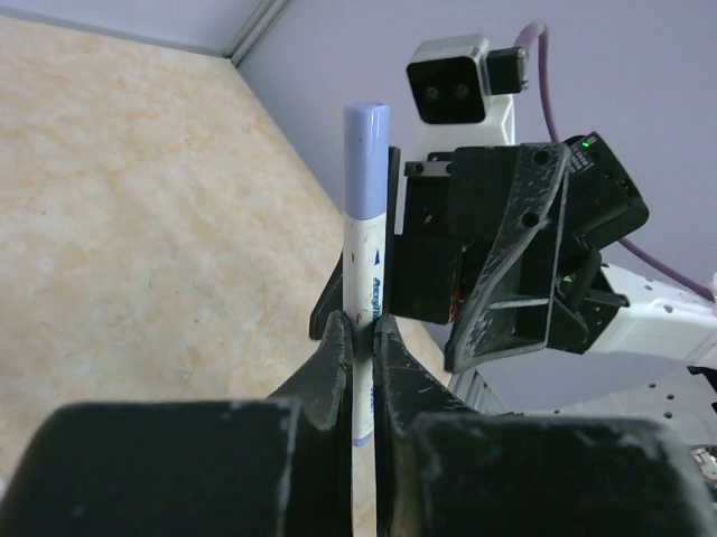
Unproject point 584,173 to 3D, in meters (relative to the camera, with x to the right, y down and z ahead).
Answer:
(0.137, -0.059, 0.270)

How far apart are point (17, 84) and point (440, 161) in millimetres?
455

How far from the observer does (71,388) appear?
0.331 metres

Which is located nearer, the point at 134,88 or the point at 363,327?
the point at 363,327

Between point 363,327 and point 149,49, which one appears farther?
point 149,49

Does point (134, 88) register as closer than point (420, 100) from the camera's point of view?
No

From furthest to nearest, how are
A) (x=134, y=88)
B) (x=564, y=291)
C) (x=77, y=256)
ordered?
1. (x=134, y=88)
2. (x=77, y=256)
3. (x=564, y=291)

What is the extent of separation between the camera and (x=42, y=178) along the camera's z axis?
15.88 inches

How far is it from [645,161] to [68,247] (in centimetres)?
73.3

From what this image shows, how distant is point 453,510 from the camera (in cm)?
3.0

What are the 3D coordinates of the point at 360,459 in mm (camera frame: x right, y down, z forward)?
(-1, 50, 114)

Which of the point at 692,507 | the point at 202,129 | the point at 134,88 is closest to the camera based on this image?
the point at 692,507

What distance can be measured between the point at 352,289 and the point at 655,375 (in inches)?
31.00

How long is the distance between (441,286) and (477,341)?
0.073 m

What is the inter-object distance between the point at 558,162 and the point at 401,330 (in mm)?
555

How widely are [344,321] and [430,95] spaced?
0.167 metres

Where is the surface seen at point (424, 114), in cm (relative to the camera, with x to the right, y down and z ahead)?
(3.5, -9.2, 25.9)

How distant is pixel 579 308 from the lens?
314 mm

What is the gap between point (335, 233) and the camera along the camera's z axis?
2.452ft

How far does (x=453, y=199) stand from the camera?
0.240 m

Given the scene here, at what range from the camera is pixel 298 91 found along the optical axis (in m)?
0.819

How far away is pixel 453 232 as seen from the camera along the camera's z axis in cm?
24.2

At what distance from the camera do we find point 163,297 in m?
0.433
